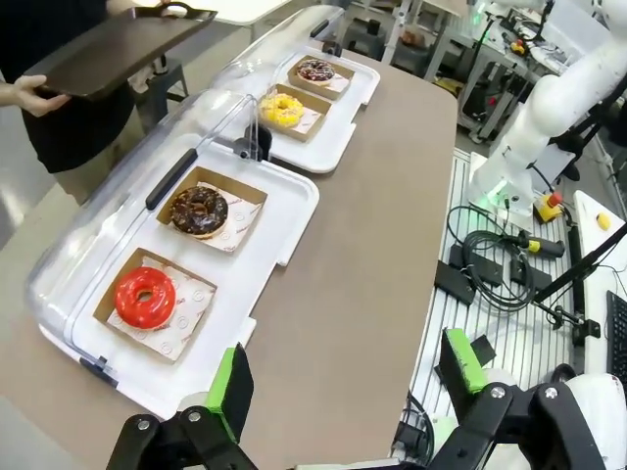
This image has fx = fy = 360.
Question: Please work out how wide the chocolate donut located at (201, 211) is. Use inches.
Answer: approx. 3.7 in

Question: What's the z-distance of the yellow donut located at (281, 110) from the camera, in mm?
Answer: approx. 712 mm

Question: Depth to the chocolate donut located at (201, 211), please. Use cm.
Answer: approx. 54.7 cm

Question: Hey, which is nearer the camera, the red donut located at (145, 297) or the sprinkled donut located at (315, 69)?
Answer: the red donut

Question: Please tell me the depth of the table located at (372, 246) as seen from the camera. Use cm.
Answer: approx. 61.4 cm

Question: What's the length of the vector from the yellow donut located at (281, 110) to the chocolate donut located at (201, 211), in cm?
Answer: approx. 30.4 cm

